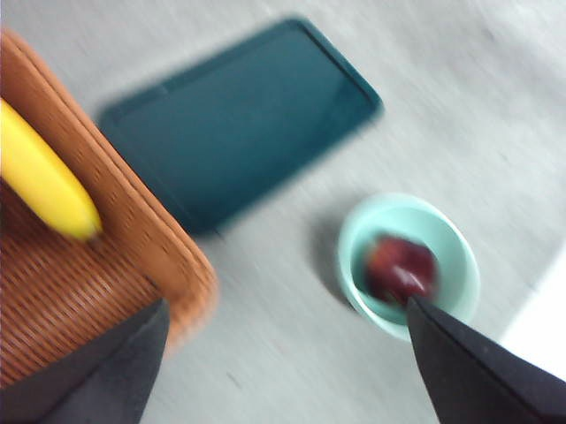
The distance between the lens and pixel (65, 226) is 286 millimeters.
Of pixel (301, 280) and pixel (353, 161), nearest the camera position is pixel (301, 280).
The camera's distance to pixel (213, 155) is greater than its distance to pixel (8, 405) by 313 millimeters.
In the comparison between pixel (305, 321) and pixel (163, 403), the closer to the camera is pixel (163, 403).
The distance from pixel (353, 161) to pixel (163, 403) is 284 millimeters.
